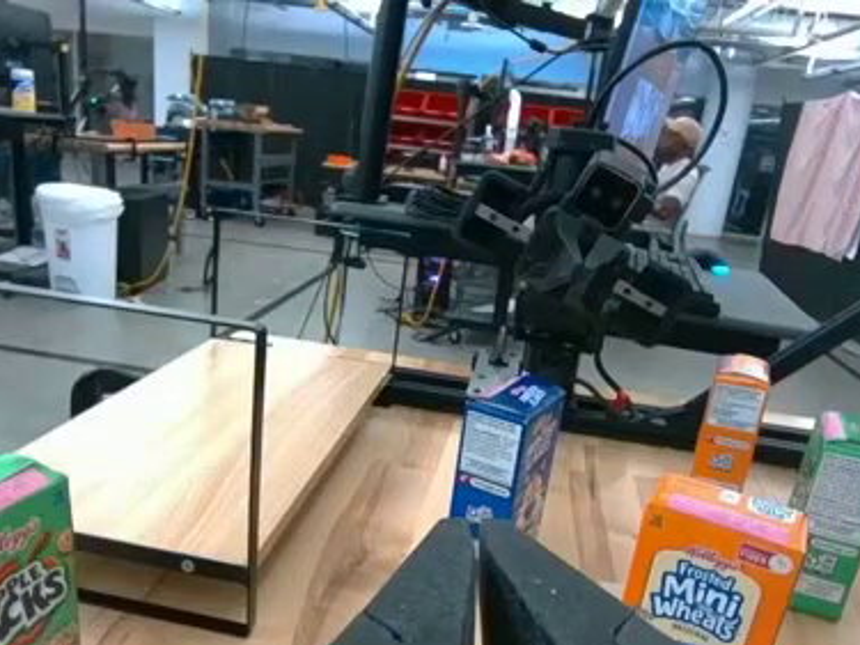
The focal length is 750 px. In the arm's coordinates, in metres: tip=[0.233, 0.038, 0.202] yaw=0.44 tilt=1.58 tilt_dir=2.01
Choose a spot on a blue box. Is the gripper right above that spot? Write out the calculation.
Blue box: at (510, 416)
Where the gripper would land: below the image
Gap right in the image ≈ 0.061 m
Gap up in the image ≈ 0.328 m
Image right, in the arm's axes = (cos(yaw), sin(yaw)) = (cos(0.44), sin(0.44)) = (0.905, 0.426)
Image up, in the arm's axes = (-sin(yaw), cos(yaw)) = (-0.426, 0.905)
Move = gap right × image right + gap up × image up = 0.061 × (0.905, 0.426) + 0.328 × (-0.426, 0.905) = (-0.085, 0.323) m
New position = tip + move = (0.233, 0.038) + (-0.085, 0.323) = (0.148, 0.361) m
Length of the move = √((-0.085)² + 0.323²) = 0.334 m
Lined up (within 0.02 m)? 0.334 ≥ 0.02, so no
